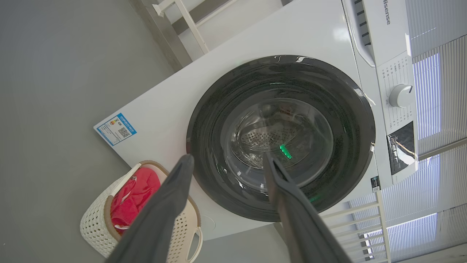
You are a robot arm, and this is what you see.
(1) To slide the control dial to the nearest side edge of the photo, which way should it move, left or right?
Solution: right
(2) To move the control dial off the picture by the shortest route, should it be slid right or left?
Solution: right
